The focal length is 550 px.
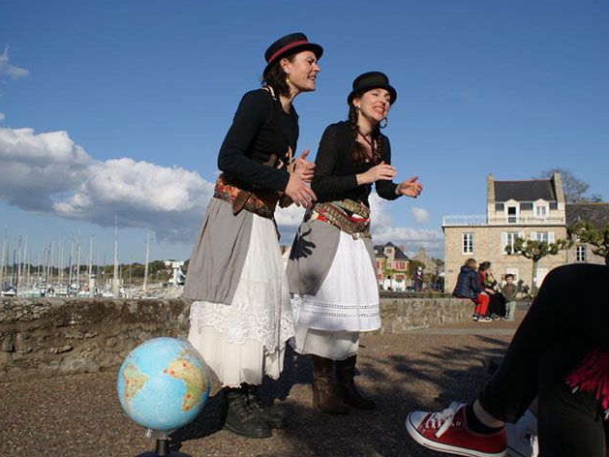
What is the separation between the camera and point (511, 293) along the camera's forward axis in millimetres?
18649

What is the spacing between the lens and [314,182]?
412cm

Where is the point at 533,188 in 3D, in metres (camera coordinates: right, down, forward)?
(29.24, -5.12, 69.77)

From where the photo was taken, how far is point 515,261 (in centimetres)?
6509

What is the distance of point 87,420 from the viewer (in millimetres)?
3781

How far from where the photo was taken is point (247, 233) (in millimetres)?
3479

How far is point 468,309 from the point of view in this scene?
18.8 metres

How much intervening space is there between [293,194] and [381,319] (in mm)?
8256

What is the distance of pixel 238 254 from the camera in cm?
342

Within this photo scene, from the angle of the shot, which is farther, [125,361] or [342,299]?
[342,299]

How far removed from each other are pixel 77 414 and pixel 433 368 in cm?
407

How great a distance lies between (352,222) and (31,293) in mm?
62013

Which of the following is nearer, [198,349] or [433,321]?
[198,349]

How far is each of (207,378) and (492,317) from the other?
682 inches

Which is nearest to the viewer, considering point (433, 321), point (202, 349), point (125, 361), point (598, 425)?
point (598, 425)

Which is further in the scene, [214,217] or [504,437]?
[214,217]

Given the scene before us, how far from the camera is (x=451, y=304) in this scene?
1693cm

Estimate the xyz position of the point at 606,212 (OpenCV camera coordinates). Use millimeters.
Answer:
(37907, -2006, 68558)

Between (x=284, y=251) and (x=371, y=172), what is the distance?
4551 mm

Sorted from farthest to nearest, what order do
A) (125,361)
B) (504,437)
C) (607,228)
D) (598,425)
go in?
(607,228) → (125,361) → (504,437) → (598,425)

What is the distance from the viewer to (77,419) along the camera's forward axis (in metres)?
3.81

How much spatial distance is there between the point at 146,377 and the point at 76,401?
2.15m

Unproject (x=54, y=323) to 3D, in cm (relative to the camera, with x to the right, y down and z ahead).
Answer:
(-245, 93, 545)
